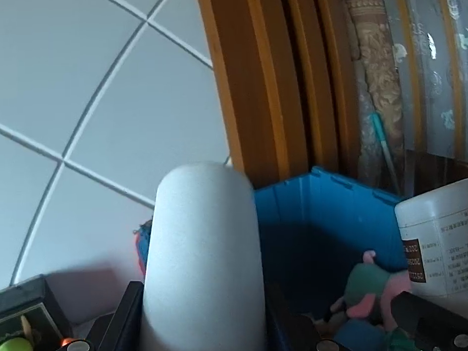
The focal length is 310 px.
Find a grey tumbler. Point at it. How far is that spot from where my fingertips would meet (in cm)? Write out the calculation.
Where the fingertips would meet: pixel (204, 288), depth ≈ 13.1 cm
Grey tumbler: pixel (204, 292), depth ≈ 9.0 cm
Forward = object depth - fingertip depth = 9.0 - 13.1 = -4.1 cm
Right of the fingertips ≈ 0.0 cm
Down from the fingertips ≈ -1.0 cm
Total distance = sqrt(forward^2 + right^2 + down^2) = sqrt((-4.1)^2 + 0.0^2 + (-1.0)^2) = 4.2 cm
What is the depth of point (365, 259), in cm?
50.0
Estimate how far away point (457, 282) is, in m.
0.09
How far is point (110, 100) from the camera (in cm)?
70.4
